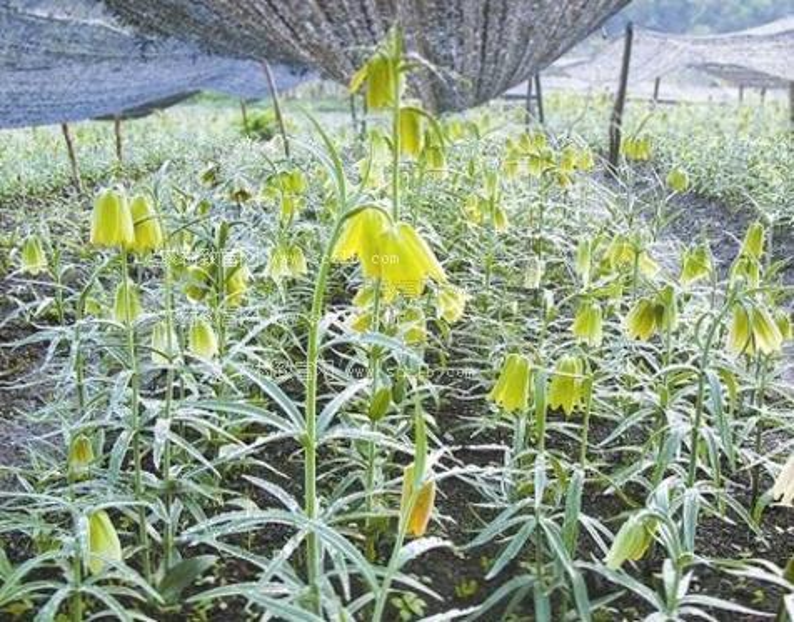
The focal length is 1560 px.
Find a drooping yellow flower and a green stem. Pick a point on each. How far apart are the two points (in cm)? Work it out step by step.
Drooping yellow flower: pixel (407, 262), depth ≈ 104.5 cm
Green stem: pixel (311, 416), depth ≈ 108.7 cm
Gap in the image plane ≈ 12.5 cm
Depth gap = 108.7 - 104.5 = 4.2 cm
Straight-line distance = sqrt(gap in the image plane^2 + depth gap^2) = sqrt(12.5^2 + 4.2^2) = 13.2 cm
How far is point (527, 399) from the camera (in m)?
1.286
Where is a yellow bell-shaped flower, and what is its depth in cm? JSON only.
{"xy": [419, 504], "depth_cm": 102.0}
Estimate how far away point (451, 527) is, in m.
1.444
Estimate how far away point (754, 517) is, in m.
1.445
